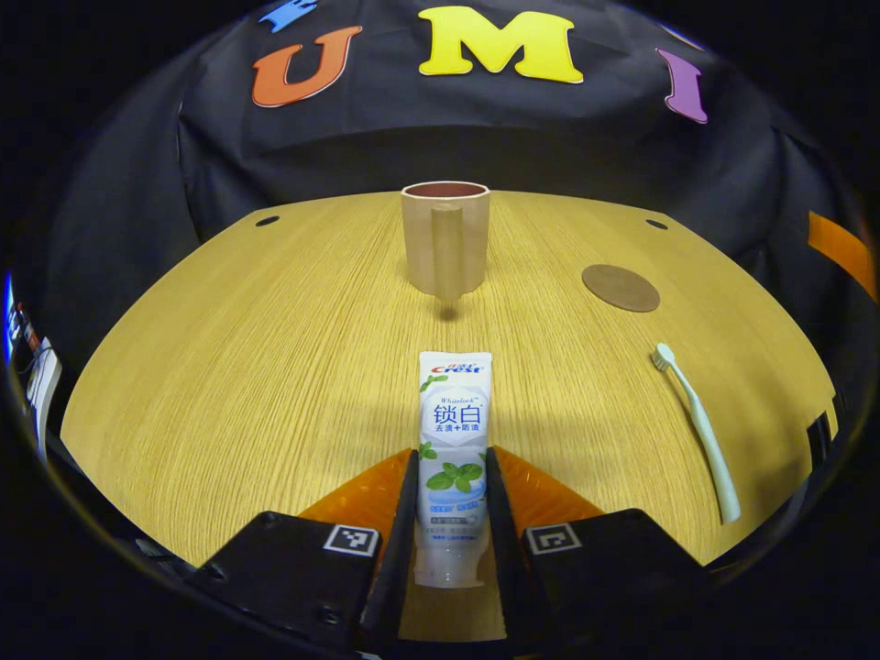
I need to know which is nearer the camera, the coaster at (614, 282) or the pale toothbrush at (663, 358).
=> the pale toothbrush
What's the grasp width for the cup at (446, 278)?
=> 6.7 centimeters
Compare the depth of the toothpaste at (455, 372) and the cup at (446, 278). Which is farther?
=> the cup
dist the coaster at (614, 282) to the cup at (446, 278)?
=> 18.8 centimeters
